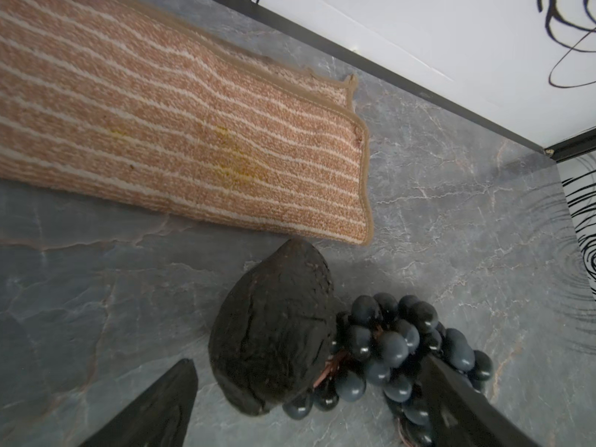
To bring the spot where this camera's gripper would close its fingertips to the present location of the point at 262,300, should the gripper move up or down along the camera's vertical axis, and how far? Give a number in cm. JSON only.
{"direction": "up", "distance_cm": 2.2}

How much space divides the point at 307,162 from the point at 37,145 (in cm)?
14.0

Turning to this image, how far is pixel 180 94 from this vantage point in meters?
0.151

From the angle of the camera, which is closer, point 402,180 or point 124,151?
point 124,151

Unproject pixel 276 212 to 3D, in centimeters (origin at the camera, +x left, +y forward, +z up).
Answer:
(1.3, 16.1, 0.6)

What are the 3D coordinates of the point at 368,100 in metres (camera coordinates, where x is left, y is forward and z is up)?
(-0.070, 0.245, 0.113)

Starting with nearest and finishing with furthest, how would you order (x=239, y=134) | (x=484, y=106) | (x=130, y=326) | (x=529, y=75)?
(x=130, y=326)
(x=239, y=134)
(x=529, y=75)
(x=484, y=106)

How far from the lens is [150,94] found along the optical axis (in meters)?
0.145

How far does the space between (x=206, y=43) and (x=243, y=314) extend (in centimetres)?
16.4

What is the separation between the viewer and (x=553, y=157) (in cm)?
48.3

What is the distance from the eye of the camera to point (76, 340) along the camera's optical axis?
11.7 centimetres

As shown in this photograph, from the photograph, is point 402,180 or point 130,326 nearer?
point 130,326

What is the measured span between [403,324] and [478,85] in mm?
348

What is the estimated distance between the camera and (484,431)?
5.9cm

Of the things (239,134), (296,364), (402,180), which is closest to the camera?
(296,364)

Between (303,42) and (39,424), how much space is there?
277mm

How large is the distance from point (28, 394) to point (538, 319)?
46.1 cm

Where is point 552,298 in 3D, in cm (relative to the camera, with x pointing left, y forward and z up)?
(-35.8, 32.9, -9.9)

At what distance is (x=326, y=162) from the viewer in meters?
0.188

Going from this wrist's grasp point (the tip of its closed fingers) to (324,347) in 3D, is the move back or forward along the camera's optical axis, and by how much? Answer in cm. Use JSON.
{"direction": "forward", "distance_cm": 2.0}

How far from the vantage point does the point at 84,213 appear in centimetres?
12.8

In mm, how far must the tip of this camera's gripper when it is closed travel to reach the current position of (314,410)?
85

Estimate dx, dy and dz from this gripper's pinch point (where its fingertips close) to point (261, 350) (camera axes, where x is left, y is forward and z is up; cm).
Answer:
(1.8, 0.6, 0.5)

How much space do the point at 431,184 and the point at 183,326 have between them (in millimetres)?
256

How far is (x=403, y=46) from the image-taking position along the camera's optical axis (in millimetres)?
280

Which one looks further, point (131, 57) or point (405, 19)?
point (405, 19)

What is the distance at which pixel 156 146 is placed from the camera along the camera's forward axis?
141 mm
